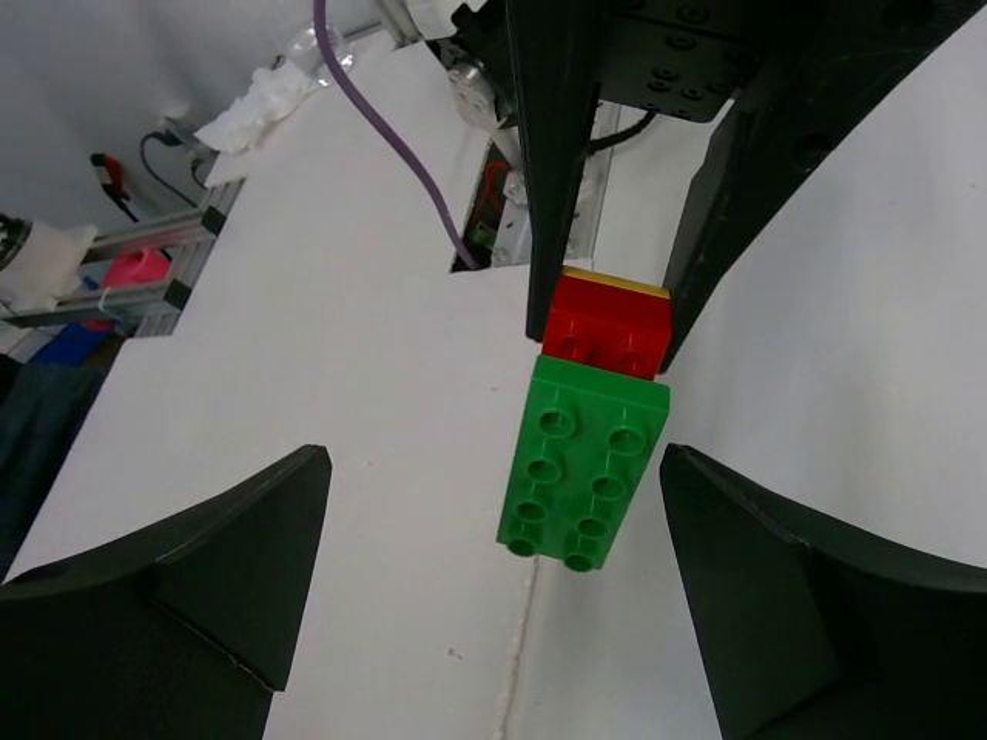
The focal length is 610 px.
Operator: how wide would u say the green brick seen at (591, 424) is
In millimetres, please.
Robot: around 30 mm
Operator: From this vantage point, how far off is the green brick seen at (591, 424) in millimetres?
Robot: around 137 mm
